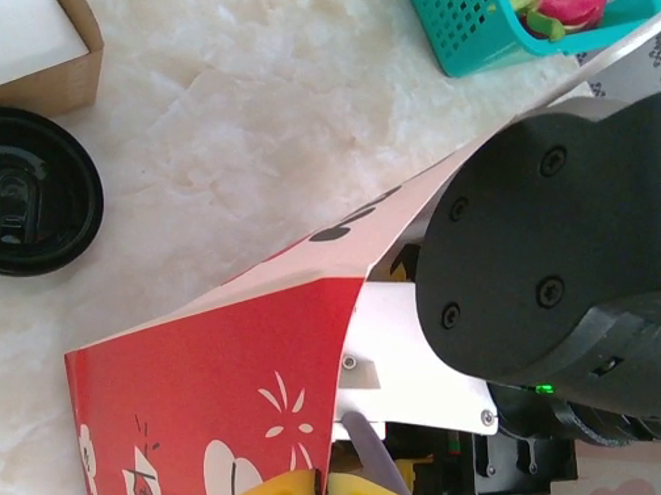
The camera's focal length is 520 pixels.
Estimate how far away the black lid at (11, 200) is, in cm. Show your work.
Actual size ≈ 9.0 cm
Opposite edges: (11, 109), (11, 275)
Size in the image = 275 - 109 = 166 px
Distance from the camera = focal length × actual size / size in the image = 520 × 9.0 / 166 = 28.2 cm
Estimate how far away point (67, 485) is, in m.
0.298
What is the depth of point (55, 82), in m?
0.294
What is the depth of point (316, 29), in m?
0.445
